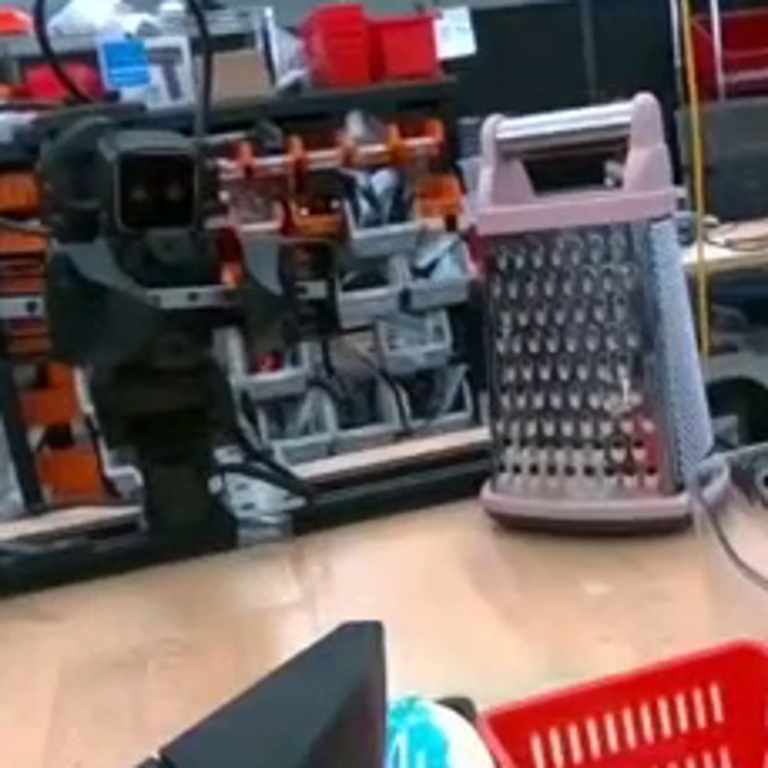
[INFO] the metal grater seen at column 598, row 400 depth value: 66 cm
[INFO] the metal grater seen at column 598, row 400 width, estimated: 12 cm
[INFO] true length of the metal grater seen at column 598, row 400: 25 cm
